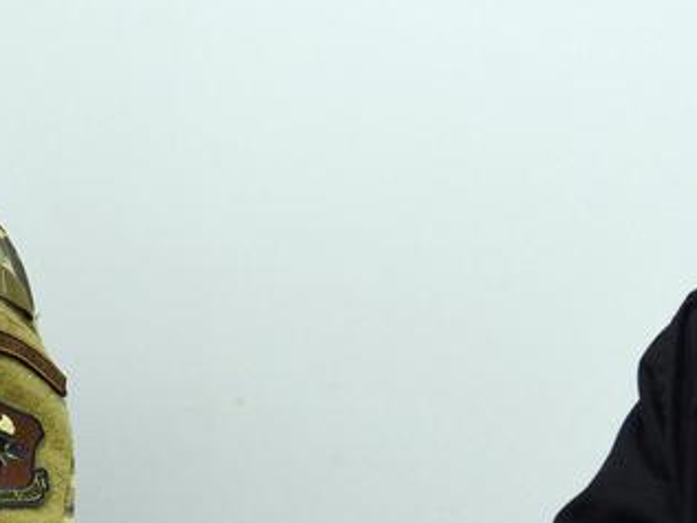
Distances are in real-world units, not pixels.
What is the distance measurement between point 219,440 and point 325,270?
0.30 meters

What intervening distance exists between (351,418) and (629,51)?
589 mm

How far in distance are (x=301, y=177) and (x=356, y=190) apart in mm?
83

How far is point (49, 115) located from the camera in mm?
3123

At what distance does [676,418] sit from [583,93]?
30.6 inches

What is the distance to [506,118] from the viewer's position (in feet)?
8.92

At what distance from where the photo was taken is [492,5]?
270 centimetres

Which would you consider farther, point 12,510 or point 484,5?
point 484,5

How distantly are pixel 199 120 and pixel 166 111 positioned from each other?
0.05 m

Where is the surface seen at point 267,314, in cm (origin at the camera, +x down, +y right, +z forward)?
(7, -10, 296)

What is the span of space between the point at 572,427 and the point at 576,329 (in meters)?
0.12

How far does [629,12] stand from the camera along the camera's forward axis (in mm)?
2617

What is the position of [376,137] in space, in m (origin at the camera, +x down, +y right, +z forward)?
(-0.15, 0.03, 2.82)

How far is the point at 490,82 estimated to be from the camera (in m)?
2.72

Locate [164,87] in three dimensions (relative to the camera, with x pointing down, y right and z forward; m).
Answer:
(-0.22, -0.23, 3.00)

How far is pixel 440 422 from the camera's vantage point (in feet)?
9.29

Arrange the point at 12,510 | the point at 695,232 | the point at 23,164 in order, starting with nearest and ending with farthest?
the point at 12,510 < the point at 695,232 < the point at 23,164

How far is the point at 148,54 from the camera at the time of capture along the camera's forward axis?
301 centimetres

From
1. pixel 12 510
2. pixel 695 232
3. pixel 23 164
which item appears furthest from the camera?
pixel 23 164

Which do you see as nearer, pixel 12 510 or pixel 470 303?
pixel 12 510

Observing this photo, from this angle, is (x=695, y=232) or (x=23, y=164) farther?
(x=23, y=164)

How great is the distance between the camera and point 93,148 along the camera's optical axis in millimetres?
3086

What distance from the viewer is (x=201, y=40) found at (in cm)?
295
